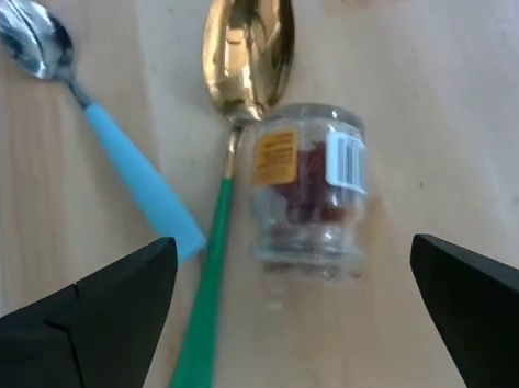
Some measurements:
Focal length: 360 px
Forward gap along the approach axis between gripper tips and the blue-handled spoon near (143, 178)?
4.6 cm
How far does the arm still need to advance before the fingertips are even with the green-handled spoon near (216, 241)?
3.4 cm
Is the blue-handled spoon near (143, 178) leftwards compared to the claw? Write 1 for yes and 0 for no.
1
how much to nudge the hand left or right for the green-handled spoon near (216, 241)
3.2 cm to the left
